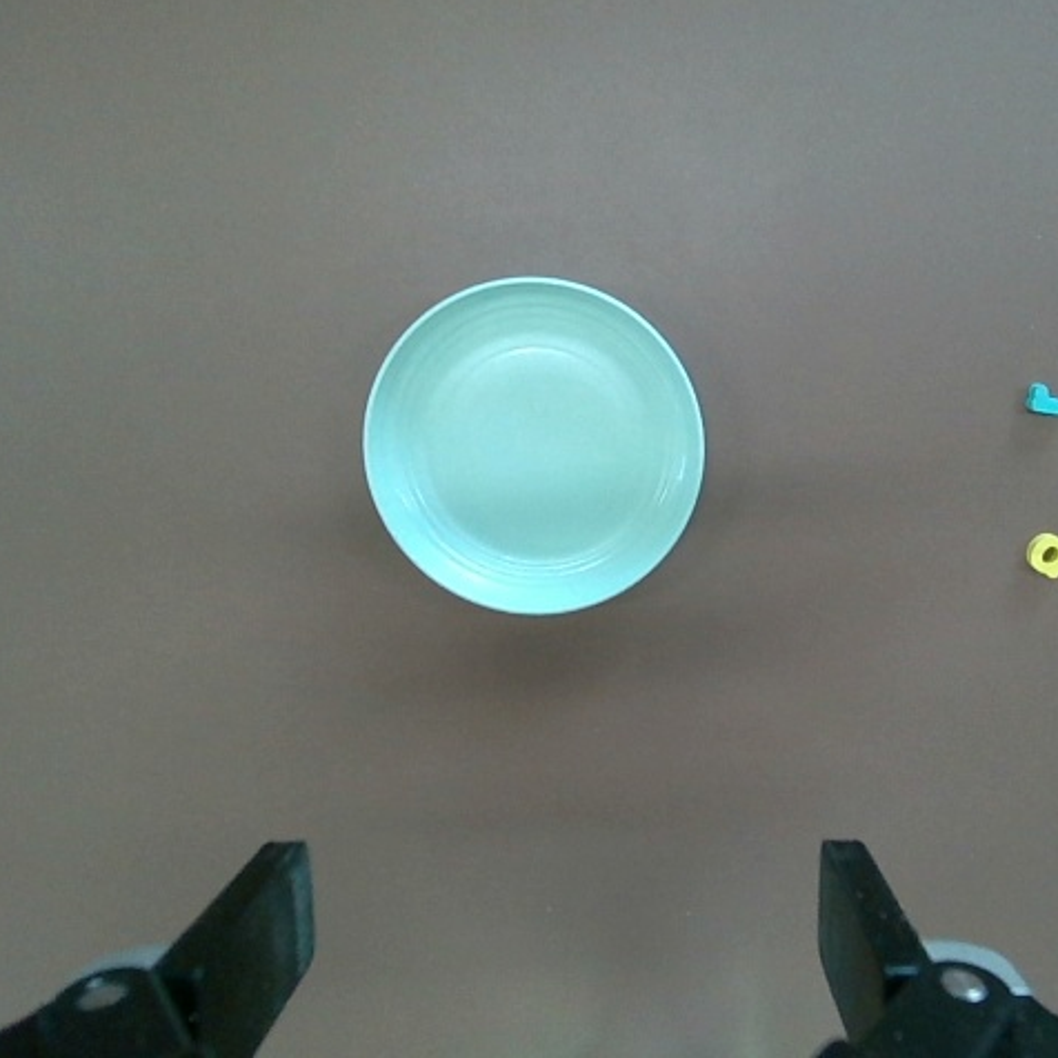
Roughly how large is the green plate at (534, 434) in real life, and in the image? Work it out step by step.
Actual size ≈ 19.7 cm
Edge pixels: (365, 445), (703, 445)
Size in the image = 703 − 365 = 338 px
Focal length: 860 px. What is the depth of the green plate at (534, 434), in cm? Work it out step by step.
Depth = focal length × actual size / size in the image = 860 × 19.7 / 338 = 50.1 cm
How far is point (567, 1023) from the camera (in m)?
0.628
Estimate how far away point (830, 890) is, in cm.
14.3
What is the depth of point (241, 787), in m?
0.578
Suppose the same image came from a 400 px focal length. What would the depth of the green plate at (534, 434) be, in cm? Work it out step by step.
Depth = focal length × actual size / size in the image = 400 × 19.7 / 338 = 23.3 cm
